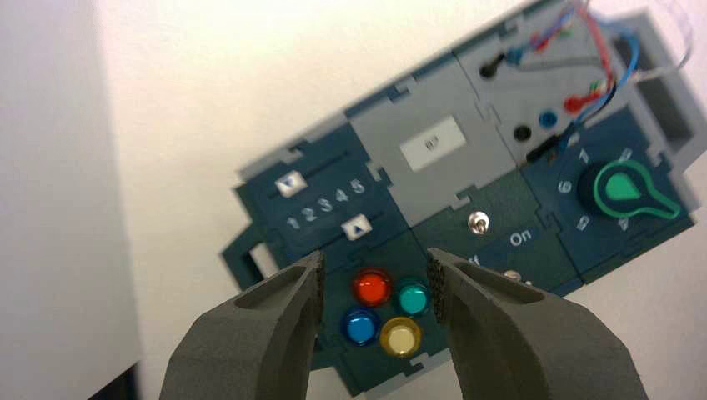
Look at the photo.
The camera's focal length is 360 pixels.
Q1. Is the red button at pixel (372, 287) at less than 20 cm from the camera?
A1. Nope.

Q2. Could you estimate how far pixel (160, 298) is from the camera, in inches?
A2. 15.3 in.

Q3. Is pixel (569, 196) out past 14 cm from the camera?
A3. Yep.

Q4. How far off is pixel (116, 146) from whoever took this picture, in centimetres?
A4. 38.9 cm.

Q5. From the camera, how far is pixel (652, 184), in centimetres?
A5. 26.3 cm.

